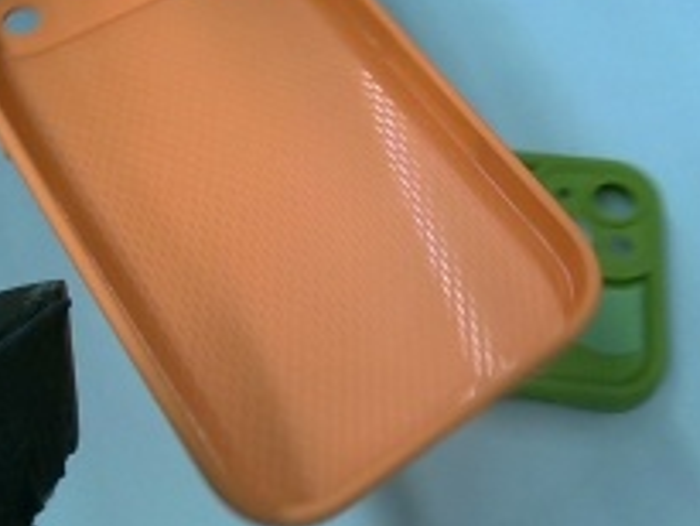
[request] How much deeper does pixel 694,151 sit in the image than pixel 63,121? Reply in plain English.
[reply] I'd say 8.8 cm.
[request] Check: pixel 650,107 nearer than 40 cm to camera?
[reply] yes
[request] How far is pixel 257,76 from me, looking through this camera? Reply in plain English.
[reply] It's about 15.5 cm away.
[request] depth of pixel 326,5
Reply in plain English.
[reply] Somewhere near 16.0 cm.
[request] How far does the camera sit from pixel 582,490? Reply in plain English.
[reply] It's roughly 19.4 cm from the lens.
